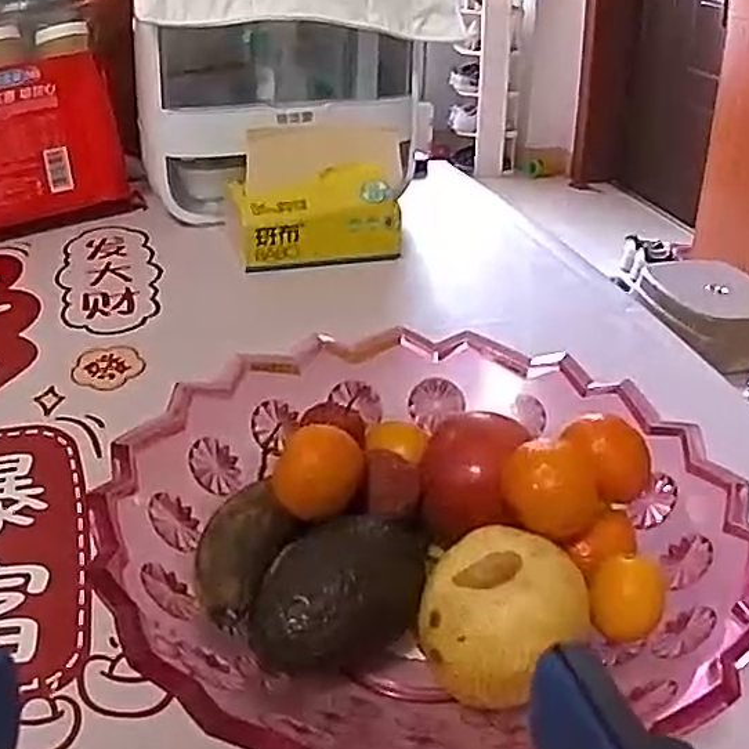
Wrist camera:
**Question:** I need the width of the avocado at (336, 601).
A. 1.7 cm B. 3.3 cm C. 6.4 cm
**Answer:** C.

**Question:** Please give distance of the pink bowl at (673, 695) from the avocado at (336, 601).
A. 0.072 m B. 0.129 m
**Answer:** B.

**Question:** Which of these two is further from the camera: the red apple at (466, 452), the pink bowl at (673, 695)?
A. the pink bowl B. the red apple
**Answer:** B.

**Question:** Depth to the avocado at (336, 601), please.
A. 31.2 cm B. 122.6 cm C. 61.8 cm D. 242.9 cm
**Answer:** A.

